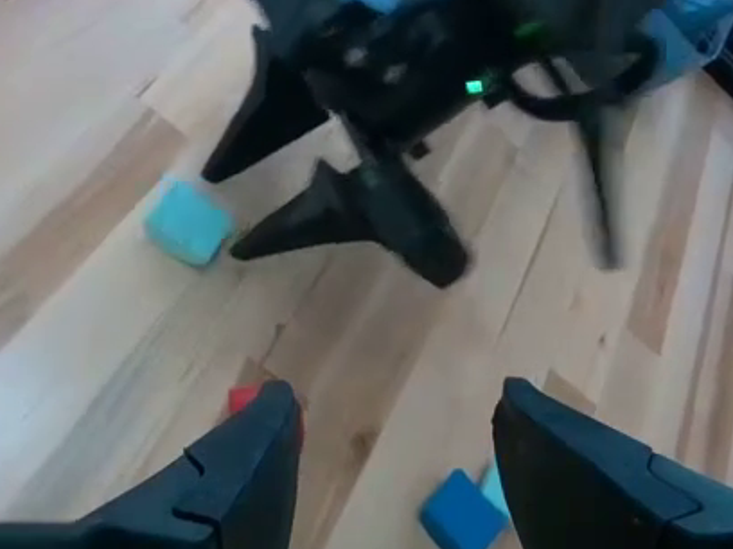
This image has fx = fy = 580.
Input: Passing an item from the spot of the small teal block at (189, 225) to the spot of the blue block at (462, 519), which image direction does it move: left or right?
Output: Right
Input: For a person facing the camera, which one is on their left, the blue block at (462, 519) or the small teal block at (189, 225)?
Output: The blue block
